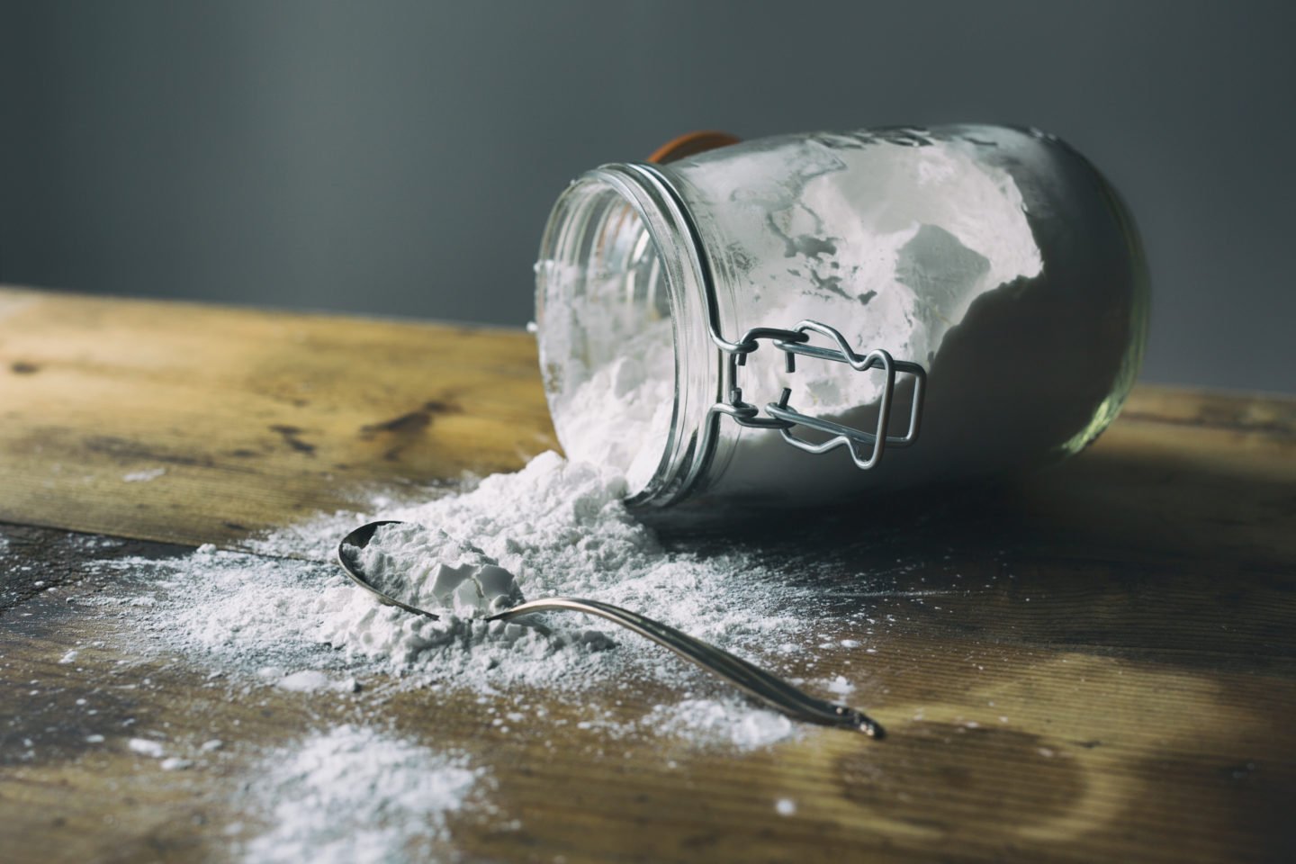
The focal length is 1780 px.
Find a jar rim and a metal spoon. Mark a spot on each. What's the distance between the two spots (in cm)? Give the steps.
Jar rim: at (680, 301), depth ≈ 45.6 cm
Metal spoon: at (660, 636), depth ≈ 40.9 cm
Difference in the image plane ≈ 8.1 cm
Depth difference = 45.6 − 40.9 = 4.7 cm
Total distance = √(difference in the image plane² + depth difference²) = √(8.1² + 4.7²) = 9.4 cm
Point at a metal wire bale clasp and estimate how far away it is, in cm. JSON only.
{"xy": [792, 418], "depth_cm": 43.6}
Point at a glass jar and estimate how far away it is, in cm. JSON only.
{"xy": [837, 312], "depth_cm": 45.6}
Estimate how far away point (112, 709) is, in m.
0.40
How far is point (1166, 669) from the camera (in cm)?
42.5
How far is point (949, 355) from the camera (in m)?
0.46
